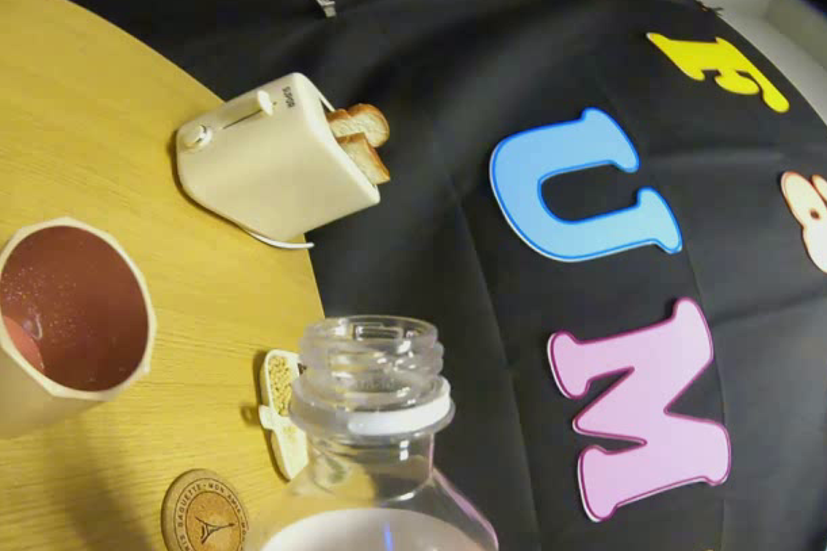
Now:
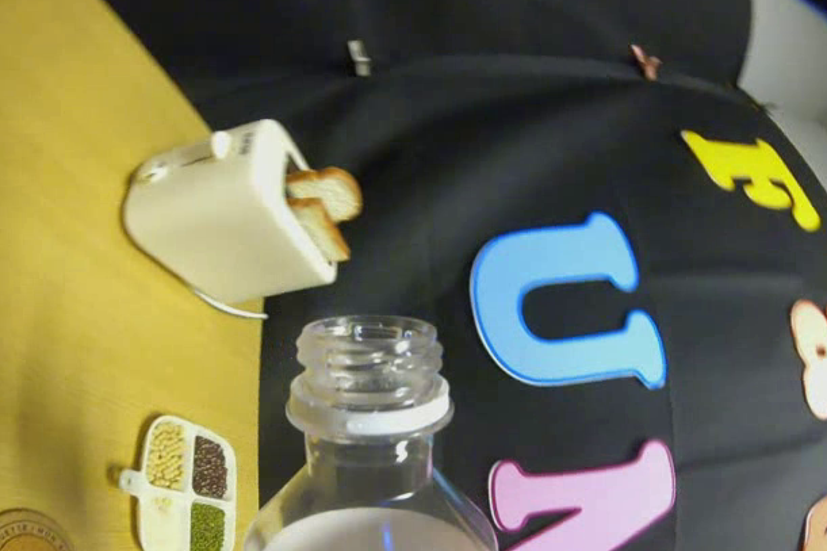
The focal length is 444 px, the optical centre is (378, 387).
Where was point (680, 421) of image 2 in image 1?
[702, 280]
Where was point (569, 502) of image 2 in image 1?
[622, 364]
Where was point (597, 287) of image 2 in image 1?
[605, 171]
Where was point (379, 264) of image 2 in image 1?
[402, 178]
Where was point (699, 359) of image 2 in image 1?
[708, 225]
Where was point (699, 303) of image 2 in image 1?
[697, 178]
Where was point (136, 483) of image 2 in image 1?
[269, 417]
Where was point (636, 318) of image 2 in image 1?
[645, 195]
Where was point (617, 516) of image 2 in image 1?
[666, 372]
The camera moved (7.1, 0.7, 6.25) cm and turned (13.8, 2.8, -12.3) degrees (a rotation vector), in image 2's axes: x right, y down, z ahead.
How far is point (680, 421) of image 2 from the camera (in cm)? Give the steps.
In image 1: (702, 280)
Lens distortion: too large to triangulate
Estimated depth ≈ 56.5 cm
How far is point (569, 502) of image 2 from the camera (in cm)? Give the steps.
In image 1: (622, 364)
Lens distortion: too large to triangulate
Estimated depth ≈ 56.9 cm
